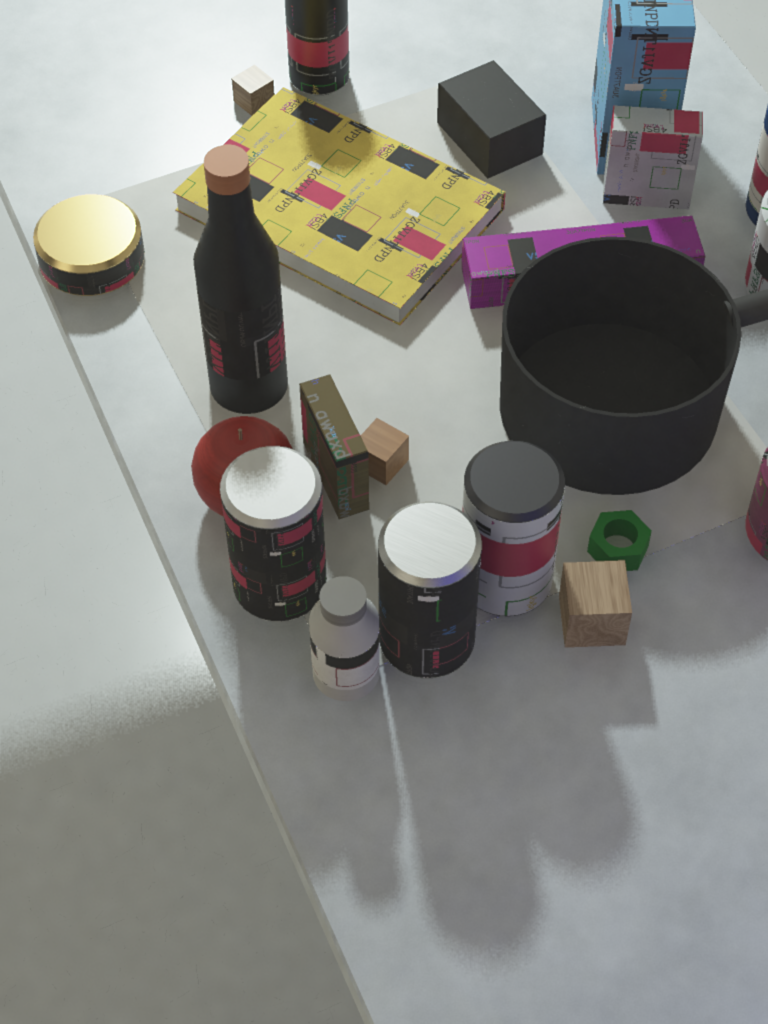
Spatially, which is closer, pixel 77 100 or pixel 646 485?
pixel 646 485

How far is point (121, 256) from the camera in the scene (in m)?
1.412

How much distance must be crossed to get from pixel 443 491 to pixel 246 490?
20.0 cm

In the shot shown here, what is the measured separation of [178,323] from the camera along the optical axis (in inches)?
55.71

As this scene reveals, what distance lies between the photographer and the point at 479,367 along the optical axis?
1.388 meters

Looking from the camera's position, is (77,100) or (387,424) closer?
(387,424)

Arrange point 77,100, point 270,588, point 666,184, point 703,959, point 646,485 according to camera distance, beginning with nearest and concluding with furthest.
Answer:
point 703,959
point 270,588
point 646,485
point 666,184
point 77,100

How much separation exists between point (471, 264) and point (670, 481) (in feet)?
0.771

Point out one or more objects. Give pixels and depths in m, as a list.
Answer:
- book (353,204): 1.460 m
- can (89,245): 1.416 m

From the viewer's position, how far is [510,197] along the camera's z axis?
1.493 m

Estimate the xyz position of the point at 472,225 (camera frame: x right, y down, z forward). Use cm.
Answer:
(7.1, -22.9, 144.6)

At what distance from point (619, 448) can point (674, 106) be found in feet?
1.106

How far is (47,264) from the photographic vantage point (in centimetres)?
141.3

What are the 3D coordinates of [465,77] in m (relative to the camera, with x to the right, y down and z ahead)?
(0.068, -0.363, 1.511)

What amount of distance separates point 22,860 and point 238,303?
0.872m

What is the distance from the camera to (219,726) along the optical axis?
2.000 m

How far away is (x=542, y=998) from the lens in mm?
1100

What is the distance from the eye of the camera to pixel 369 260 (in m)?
1.425
